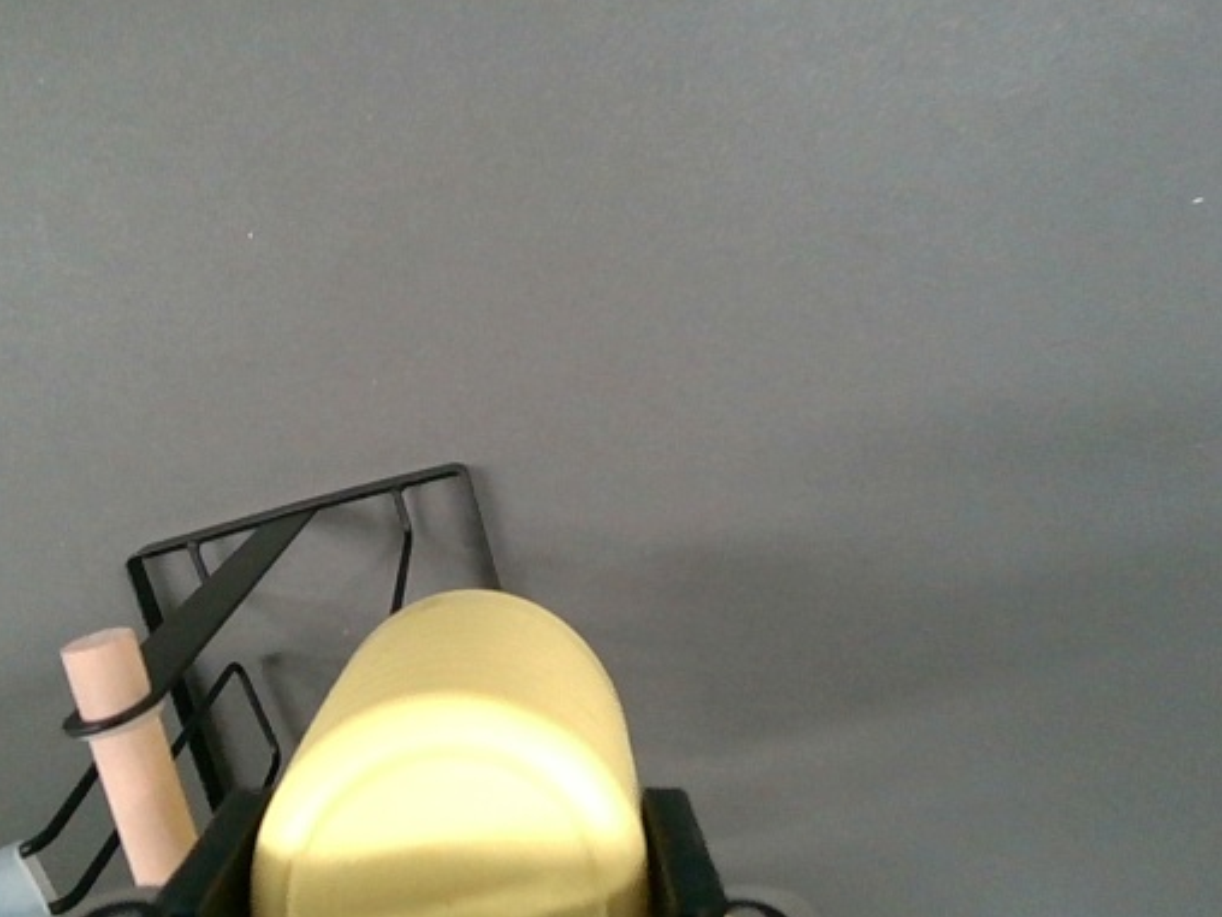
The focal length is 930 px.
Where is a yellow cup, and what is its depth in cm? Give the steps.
Pixel: (453, 860)
Opposite edges: (258, 839), (643, 839)
Apparent size = 643 − 258 = 385 px
Actual size ≈ 5.5 cm
Distance = focal length × actual size ÷ apparent size = 930 × 5.5 ÷ 385 = 13.3 cm
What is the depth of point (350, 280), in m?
0.333
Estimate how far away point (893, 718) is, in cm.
37.2
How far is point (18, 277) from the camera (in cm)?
33.1
